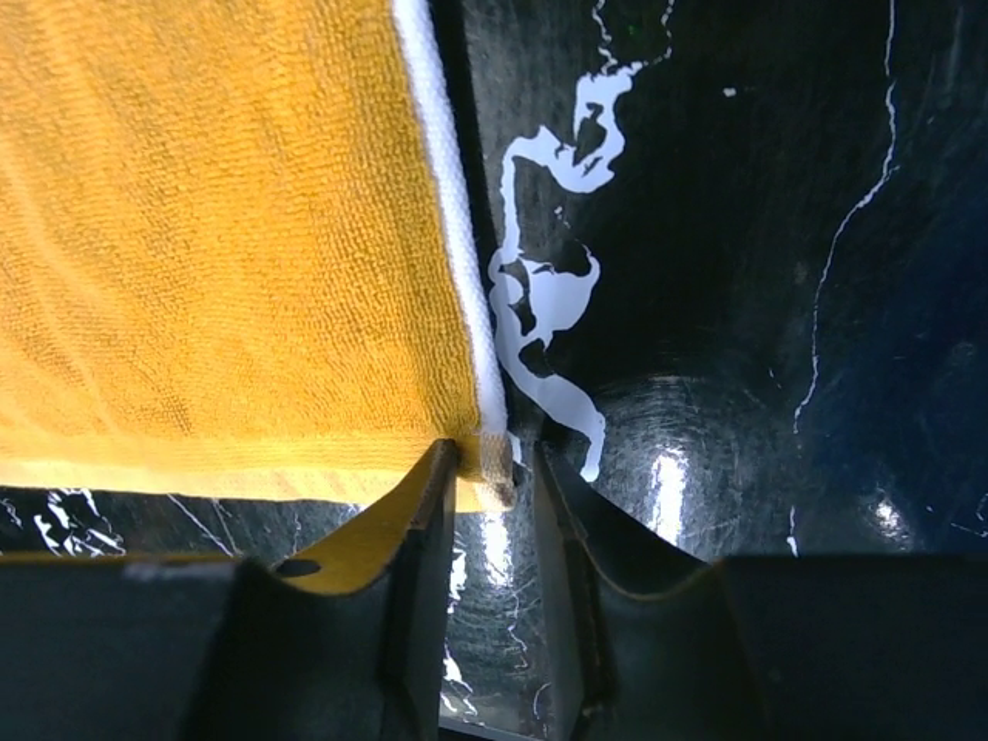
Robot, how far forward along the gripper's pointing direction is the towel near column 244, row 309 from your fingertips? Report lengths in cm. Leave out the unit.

2.5

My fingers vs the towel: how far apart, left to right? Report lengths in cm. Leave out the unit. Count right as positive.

-6.0

